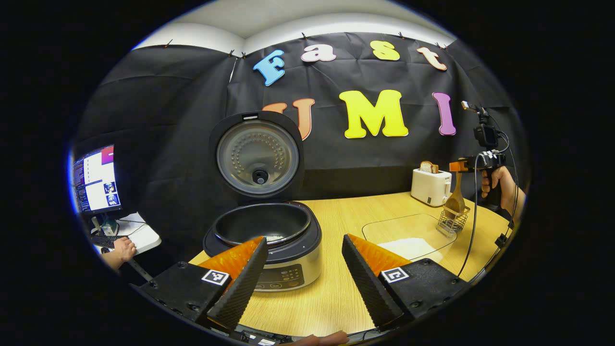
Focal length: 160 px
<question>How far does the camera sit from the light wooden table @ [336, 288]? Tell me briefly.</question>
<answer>About 8.1 inches.</answer>
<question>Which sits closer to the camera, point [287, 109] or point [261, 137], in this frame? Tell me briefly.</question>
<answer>The nearer one is point [261, 137].</answer>
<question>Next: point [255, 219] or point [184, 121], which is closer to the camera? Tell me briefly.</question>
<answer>Point [255, 219] is nearer the lens.</answer>
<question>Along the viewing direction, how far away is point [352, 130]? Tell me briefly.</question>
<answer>Point [352, 130] sits about 26.3 inches away.</answer>
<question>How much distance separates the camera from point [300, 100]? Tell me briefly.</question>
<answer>It's roughly 28.7 inches from the lens.</answer>
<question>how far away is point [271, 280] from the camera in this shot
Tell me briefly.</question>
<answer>Maybe 6.4 inches.</answer>
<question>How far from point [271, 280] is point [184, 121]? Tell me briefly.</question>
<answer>Straight line: 36.5 inches.</answer>
